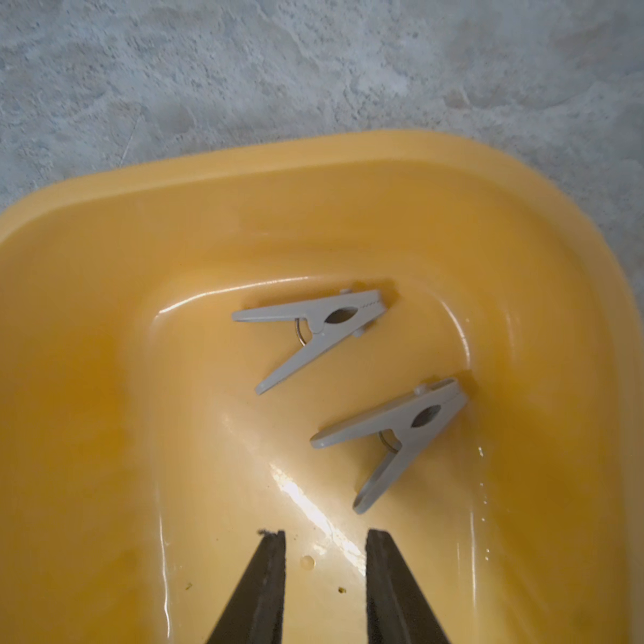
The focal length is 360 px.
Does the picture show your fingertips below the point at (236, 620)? No.
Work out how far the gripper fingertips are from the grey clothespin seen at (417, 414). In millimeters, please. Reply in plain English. The distance separating the grey clothespin seen at (417, 414) from the fingertips is 51 mm.
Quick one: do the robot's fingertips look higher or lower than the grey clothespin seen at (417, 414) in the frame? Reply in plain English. In the frame, the robot's fingertips appear lower than the grey clothespin seen at (417, 414).
